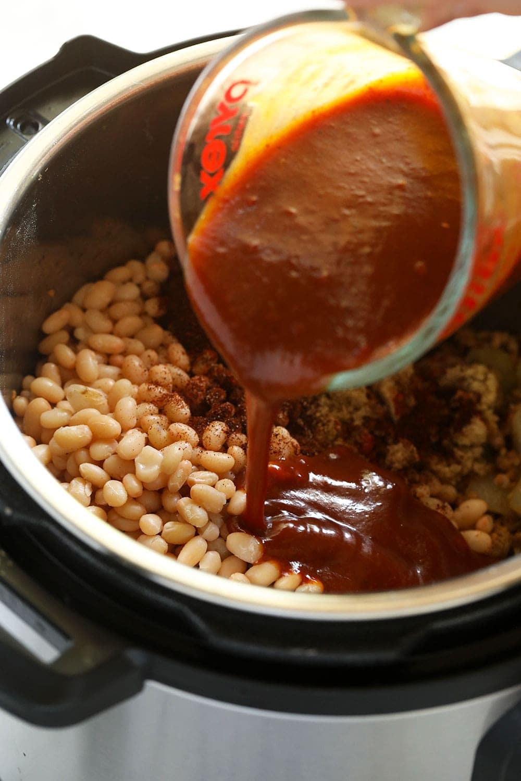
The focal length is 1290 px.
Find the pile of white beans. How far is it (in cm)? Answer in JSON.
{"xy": [139, 428], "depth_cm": 47.8}
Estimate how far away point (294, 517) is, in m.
0.46
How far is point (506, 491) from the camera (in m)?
0.51
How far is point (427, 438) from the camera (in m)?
0.51
